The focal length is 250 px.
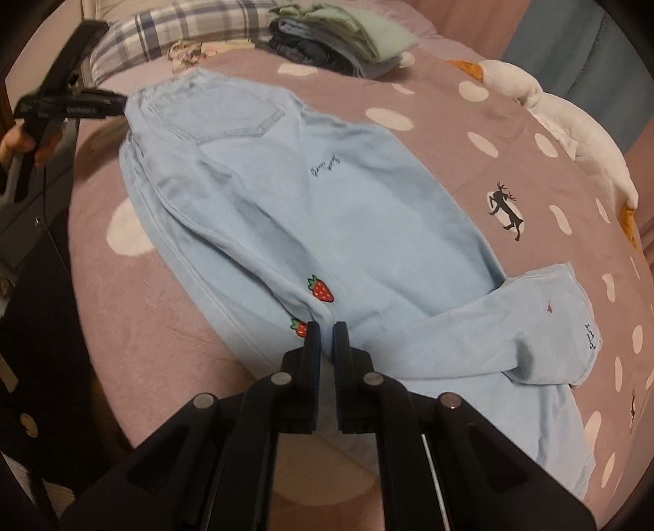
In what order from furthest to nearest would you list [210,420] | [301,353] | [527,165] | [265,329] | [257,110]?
[527,165] > [257,110] > [265,329] > [301,353] > [210,420]

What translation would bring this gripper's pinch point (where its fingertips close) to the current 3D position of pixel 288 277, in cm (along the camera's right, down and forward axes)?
(-2.5, -3.1, 1.9)

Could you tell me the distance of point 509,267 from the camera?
215 millimetres

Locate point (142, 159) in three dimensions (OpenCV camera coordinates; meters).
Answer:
(-0.178, -0.104, 0.177)

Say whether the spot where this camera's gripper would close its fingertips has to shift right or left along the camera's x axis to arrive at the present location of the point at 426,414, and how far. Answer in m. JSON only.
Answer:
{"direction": "right", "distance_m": 0.030}

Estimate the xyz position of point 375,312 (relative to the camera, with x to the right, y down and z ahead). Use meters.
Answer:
(0.027, 0.026, 0.142)

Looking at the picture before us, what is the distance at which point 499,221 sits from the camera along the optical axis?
0.819ft

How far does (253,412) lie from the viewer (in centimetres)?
6.3

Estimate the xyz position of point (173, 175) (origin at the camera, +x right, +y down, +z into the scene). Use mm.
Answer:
(-127, -76, 169)

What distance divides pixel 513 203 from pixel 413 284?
261 mm

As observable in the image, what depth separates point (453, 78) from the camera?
14.71 inches

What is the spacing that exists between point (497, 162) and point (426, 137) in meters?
0.136

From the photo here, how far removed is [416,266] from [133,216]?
22.8 centimetres

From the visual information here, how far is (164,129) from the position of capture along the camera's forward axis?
0.651 ft

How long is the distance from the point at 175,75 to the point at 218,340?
44.5 cm

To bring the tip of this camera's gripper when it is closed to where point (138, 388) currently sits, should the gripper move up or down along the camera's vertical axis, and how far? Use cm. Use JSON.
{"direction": "down", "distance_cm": 4.2}

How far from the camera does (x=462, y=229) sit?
17.4 cm

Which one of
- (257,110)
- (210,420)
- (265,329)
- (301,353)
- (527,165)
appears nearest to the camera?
(210,420)

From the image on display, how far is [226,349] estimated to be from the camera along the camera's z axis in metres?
0.136

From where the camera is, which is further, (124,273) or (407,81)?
(407,81)

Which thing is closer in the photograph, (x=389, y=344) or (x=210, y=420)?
(x=210, y=420)

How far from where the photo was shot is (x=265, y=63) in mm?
358

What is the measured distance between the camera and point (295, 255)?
0.153 metres

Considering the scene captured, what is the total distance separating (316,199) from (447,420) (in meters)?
0.157

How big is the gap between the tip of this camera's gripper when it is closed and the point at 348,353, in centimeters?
3.1

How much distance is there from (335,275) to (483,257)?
4.70 inches
